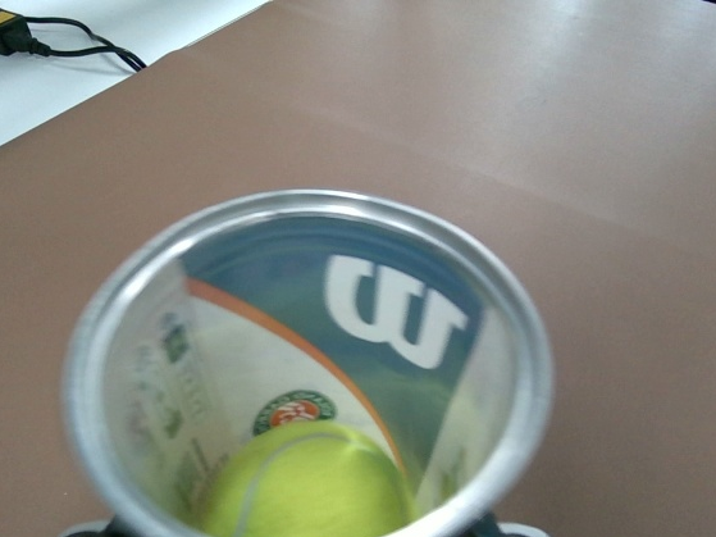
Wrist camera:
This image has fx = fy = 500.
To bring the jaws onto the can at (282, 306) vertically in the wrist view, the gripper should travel 0.064 m up.
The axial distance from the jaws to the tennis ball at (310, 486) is 0.005 m.
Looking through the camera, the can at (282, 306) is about 0.162 m away.
